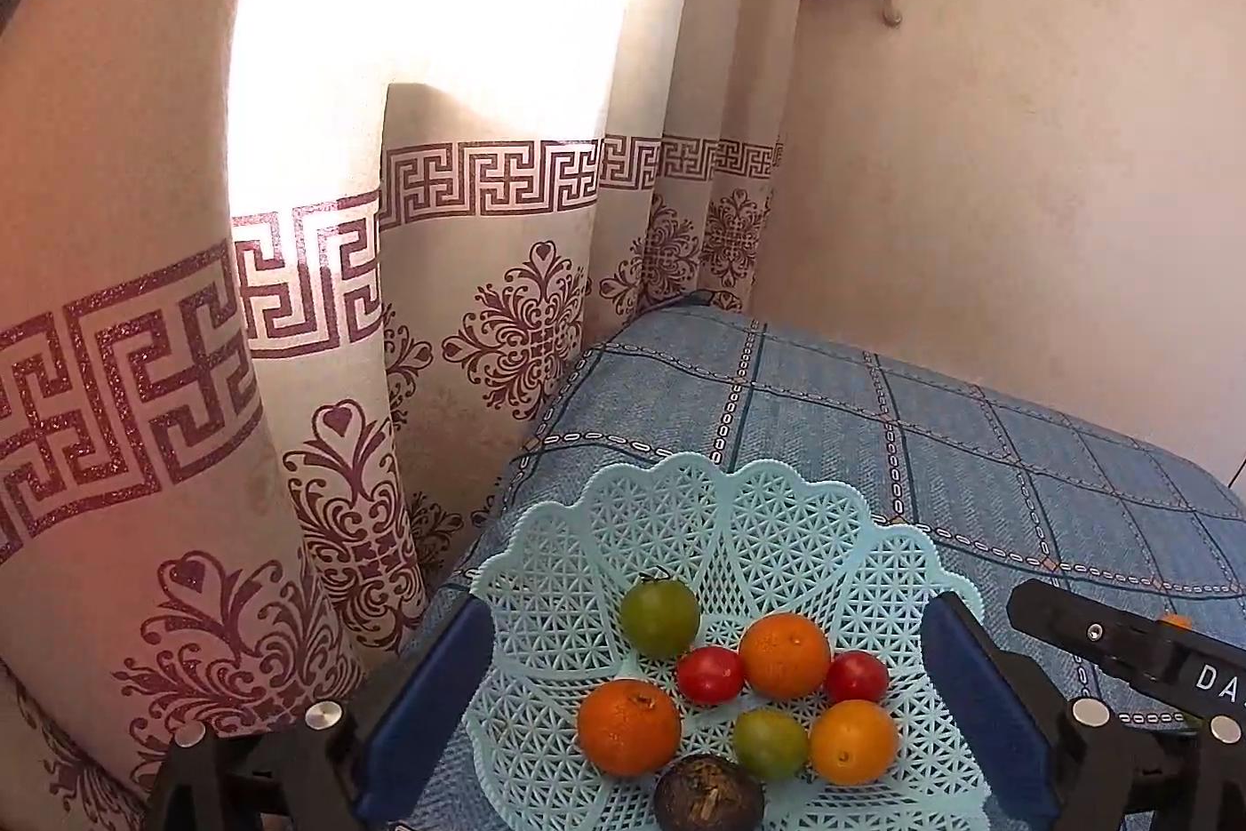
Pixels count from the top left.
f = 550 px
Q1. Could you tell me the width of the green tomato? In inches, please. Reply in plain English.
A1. I'd say 1.4 in.

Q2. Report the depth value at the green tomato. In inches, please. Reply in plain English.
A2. Depth: 8.7 in.

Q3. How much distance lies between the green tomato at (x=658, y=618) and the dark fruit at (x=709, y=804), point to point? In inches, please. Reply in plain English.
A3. 3.3 in or so.

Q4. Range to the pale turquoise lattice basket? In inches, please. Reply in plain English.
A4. About 10.0 in.

